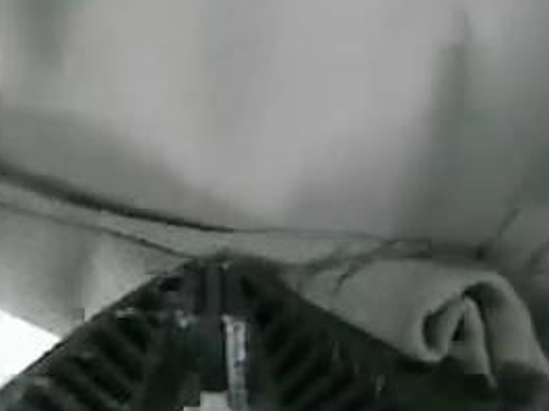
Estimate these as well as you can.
Between the point at (519, 302) and the point at (188, 319), which is at greater depth?
A: the point at (519, 302) B: the point at (188, 319)
A
Camera-to-point at (440, 141) range?
A: 68 cm B: 15 cm C: 31 cm
B
Distance from the point at (519, 302) to the point at (440, 141)? Round it.
3 cm
how far is it the point at (15, 100) to the point at (188, 319)
A: 6 cm B: 3 cm
A
closest to cam between the point at (15, 100) and the point at (269, 381)?
A: the point at (269, 381) B: the point at (15, 100)
A
what depth is the point at (339, 271) at
A: 23 cm B: 16 cm C: 33 cm D: 11 cm
B
If you measured straight from the point at (269, 381) to the point at (199, 75) with a ruler, what would you get? Round it.
6 cm
I'm checking: the point at (199, 75) further than 7 cm from the camera?
A: No B: Yes
B
